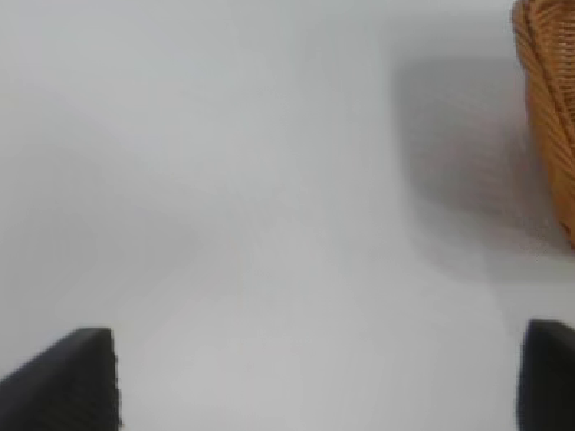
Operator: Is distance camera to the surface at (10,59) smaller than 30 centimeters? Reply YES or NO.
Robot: NO
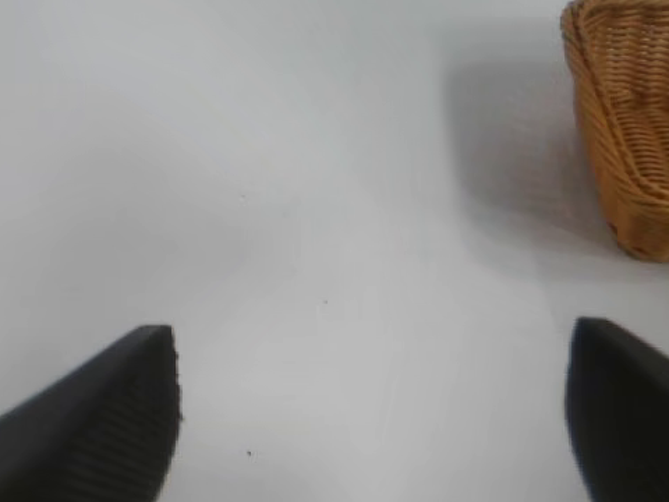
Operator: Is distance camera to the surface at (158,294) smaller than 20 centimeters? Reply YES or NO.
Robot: NO
